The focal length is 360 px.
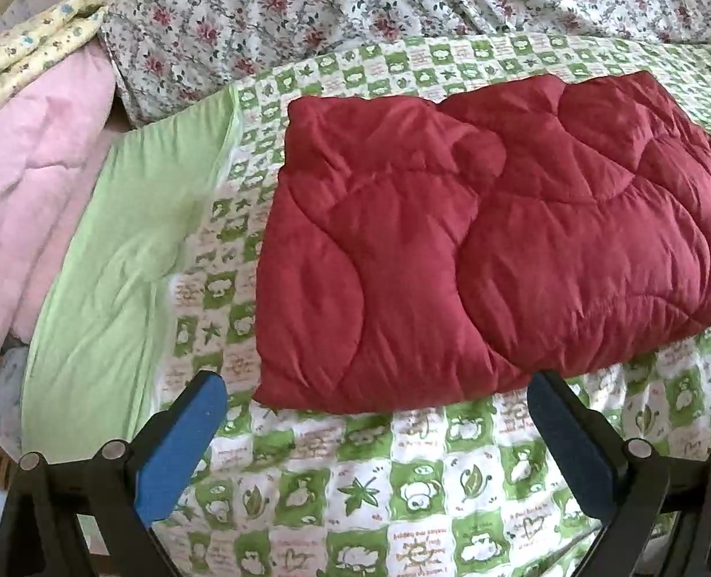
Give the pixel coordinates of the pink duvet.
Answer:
(6, 215)

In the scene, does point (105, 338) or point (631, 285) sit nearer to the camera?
point (631, 285)

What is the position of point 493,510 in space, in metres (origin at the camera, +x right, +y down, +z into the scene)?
(0.090, 0.153, 0.196)

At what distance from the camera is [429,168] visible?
268mm

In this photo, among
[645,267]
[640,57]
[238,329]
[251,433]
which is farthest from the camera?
[640,57]

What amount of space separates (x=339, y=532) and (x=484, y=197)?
249 millimetres

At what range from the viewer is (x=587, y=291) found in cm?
18.3

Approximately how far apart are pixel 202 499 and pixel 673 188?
447 millimetres

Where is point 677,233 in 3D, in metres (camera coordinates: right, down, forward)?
(0.229, -0.036, 0.176)

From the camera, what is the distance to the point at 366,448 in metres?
0.236

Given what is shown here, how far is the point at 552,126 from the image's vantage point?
0.838ft

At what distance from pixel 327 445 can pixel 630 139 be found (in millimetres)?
354

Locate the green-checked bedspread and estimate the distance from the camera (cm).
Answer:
(394, 516), 19.3 cm

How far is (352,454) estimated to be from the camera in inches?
9.19

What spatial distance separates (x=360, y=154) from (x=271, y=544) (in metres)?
0.309

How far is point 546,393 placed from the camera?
91mm

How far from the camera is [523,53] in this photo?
488mm

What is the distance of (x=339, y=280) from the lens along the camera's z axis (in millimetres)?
236

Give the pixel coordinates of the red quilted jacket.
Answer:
(504, 238)

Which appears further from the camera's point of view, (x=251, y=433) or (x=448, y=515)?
(x=251, y=433)
